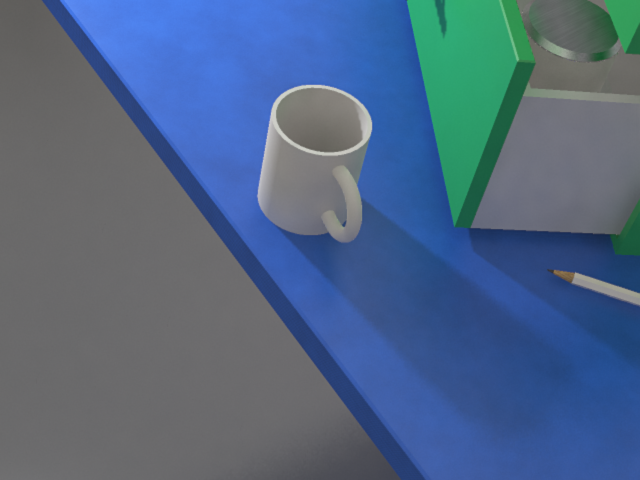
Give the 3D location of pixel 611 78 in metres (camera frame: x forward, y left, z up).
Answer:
(0.918, -0.244, 0.135)

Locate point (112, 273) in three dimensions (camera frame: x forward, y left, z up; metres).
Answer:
(1.609, 0.304, -0.049)

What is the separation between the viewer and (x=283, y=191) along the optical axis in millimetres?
748

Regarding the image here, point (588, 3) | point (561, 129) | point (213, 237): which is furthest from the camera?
point (213, 237)

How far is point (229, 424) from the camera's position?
4.841 feet

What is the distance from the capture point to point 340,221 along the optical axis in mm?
778

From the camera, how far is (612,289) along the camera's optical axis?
774mm

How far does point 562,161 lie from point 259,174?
21.7cm

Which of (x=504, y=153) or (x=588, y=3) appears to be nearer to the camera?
(x=504, y=153)

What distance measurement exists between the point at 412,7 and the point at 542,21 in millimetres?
181

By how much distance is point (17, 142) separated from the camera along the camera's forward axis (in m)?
1.75

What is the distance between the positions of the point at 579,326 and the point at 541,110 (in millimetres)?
156

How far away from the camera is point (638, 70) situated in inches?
34.24

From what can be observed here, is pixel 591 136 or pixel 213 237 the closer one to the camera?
pixel 591 136

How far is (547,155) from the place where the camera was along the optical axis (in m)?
0.74

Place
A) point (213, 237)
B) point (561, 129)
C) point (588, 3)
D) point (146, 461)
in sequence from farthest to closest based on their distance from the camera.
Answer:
point (213, 237), point (146, 461), point (588, 3), point (561, 129)

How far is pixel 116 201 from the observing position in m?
1.70

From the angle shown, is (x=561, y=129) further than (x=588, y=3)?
No

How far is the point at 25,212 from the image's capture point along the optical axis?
165.7 cm

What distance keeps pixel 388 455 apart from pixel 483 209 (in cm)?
19.3

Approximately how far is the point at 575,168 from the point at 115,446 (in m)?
0.87

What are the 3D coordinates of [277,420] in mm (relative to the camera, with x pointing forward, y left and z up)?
(1491, 58, -245)

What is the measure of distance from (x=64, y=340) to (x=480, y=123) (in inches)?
36.80
